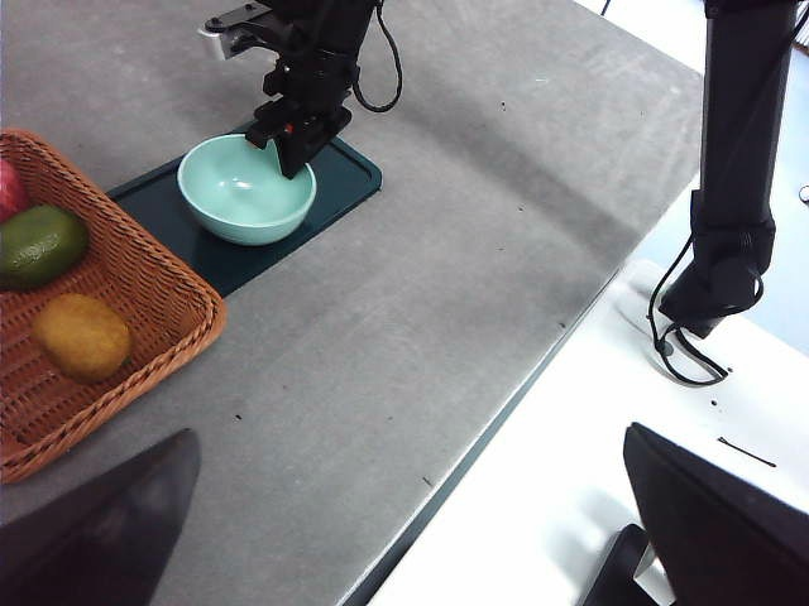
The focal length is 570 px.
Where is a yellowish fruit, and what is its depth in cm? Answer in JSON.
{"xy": [82, 336], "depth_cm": 41.5}
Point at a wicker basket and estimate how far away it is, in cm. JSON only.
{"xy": [163, 296], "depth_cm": 46.8}
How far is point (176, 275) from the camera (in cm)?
45.2
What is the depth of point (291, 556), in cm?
40.8
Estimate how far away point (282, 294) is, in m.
0.537
